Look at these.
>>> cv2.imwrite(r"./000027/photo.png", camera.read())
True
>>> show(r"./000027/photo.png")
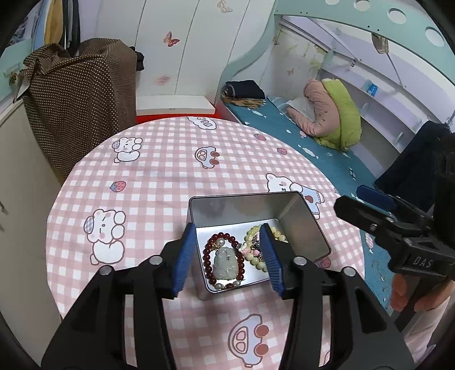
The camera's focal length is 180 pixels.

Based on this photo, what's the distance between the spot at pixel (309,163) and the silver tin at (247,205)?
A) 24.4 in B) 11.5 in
B
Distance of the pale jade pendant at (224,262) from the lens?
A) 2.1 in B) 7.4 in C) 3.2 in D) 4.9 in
B
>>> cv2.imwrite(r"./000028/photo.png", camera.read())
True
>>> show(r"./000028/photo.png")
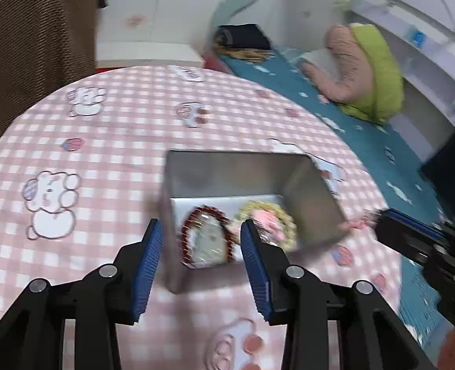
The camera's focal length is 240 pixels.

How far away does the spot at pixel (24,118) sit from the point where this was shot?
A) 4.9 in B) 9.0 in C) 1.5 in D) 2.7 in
B
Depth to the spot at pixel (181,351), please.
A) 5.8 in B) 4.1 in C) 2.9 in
A
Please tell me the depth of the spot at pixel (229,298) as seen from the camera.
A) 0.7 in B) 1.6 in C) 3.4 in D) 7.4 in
D
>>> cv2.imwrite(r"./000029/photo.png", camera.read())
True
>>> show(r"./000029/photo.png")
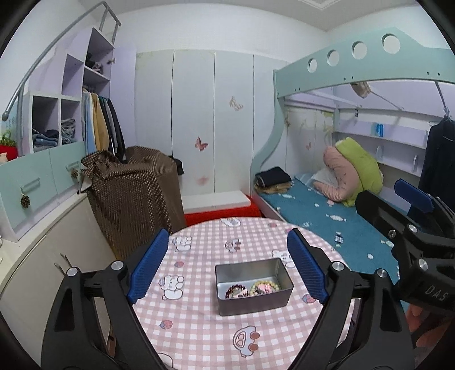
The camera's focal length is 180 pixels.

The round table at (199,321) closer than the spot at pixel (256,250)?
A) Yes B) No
A
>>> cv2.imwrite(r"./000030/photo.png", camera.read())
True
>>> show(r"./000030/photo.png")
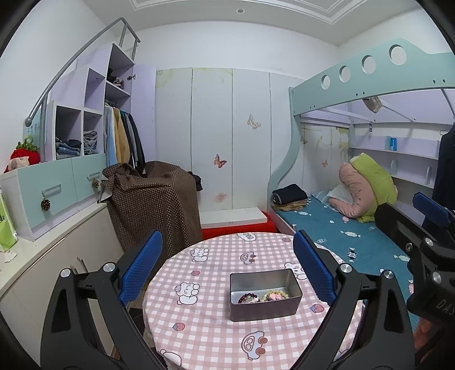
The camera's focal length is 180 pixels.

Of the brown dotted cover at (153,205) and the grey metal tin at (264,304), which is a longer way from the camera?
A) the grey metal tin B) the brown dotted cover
B
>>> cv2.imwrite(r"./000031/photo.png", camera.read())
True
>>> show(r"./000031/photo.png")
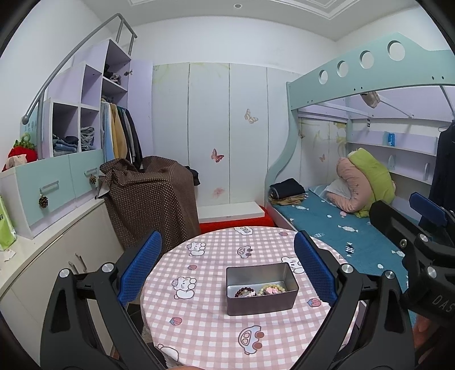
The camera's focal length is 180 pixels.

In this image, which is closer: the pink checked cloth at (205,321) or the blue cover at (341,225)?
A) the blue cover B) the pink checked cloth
B
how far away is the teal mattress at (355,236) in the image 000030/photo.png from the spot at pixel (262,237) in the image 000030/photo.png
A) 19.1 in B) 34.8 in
B
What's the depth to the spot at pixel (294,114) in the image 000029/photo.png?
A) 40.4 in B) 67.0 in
B
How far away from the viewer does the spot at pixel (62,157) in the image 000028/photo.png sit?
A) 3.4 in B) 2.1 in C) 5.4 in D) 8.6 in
D
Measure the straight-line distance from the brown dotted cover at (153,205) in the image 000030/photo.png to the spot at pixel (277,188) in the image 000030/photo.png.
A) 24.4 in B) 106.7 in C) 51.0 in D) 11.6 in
C
